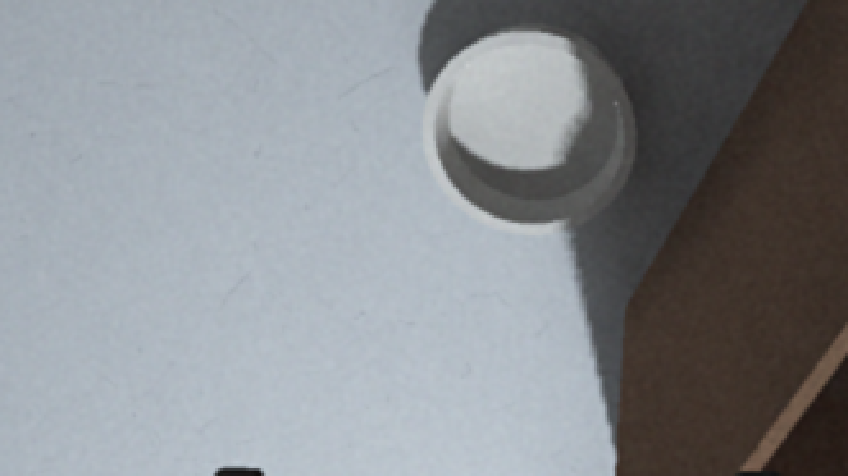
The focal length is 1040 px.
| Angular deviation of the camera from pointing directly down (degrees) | 29 |
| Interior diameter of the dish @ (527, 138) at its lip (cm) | 5.1 |
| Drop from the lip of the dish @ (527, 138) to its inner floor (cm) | 1.2 |
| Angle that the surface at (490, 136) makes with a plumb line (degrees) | 90 |
